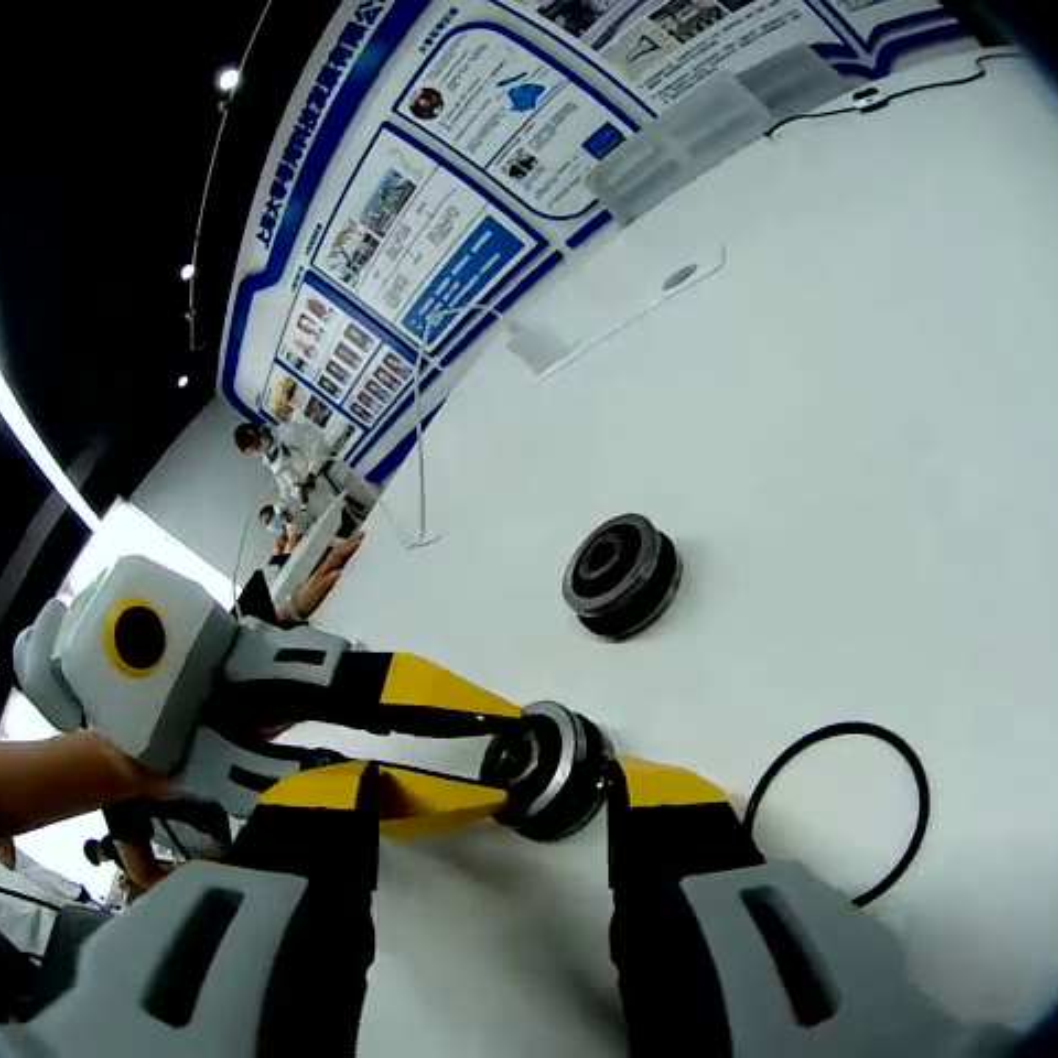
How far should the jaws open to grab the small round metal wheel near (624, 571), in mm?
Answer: 40
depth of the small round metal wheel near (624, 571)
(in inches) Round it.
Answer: 6
